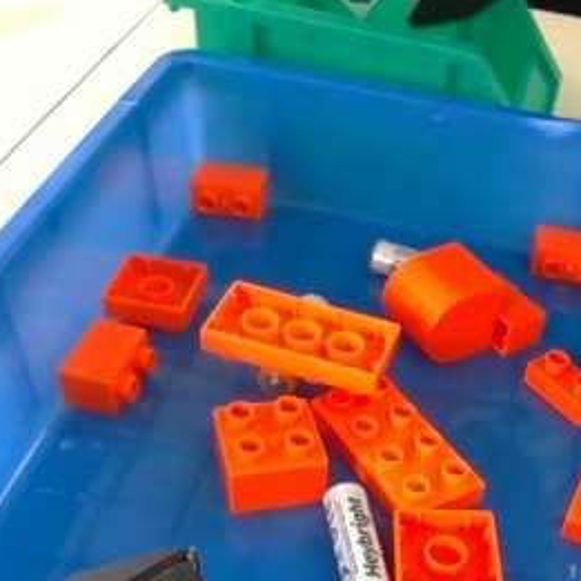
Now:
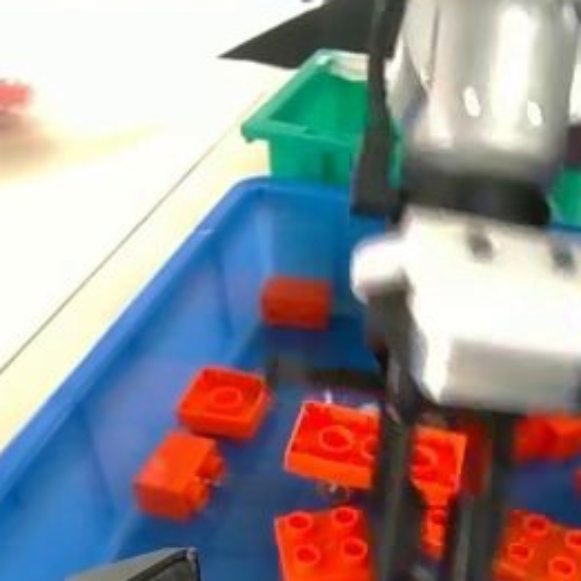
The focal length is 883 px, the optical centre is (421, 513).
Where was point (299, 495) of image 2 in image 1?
[238, 384]
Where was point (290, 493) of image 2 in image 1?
[229, 382]
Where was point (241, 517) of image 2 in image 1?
[176, 409]
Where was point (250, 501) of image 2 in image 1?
[186, 393]
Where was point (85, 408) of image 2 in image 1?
[3, 286]
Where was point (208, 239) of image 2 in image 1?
[133, 112]
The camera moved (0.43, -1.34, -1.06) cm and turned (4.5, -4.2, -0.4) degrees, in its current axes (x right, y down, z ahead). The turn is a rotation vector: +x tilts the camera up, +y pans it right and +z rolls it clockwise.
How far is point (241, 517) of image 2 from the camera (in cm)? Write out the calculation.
Match in image 1: (176, 409)
Lens distortion: small
Corrected for the turn = (176, 409) rotated by (-4.5, 4.2, 0.4) degrees = (246, 479)
Shift in y = 479 − 517 = -38 px
Pixels from centre = 479 − 513 = -34 px
Depth = (focal length × move down − pixels from centre × move ahead) ÷ shift = (883 × (-1.34) − (-34) × (-1.06)) ÷ (-38) = (-1183.22 − 36.04) ÷ (-38) = -1219.26 ÷ (-38) = 32.1 cm
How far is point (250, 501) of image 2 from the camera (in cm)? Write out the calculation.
Match in image 1: (186, 393)
Lens distortion: small
Corrected for the turn = (186, 393) rotated by (-4.5, 4.2, 0.4) degrees = (256, 463)
Shift in y = 463 − 501 = -38 px
Pixels from centre = 463 − 513 = -50 px
Depth = (focal length × move down − pixels from centre × move ahead) ÷ shift = (883 × (-1.34) − (-50) × (-1.06)) ÷ (-38) = (-1183.22 − 53) ÷ (-38) = -1236.22 ÷ (-38) = 32.5 cm
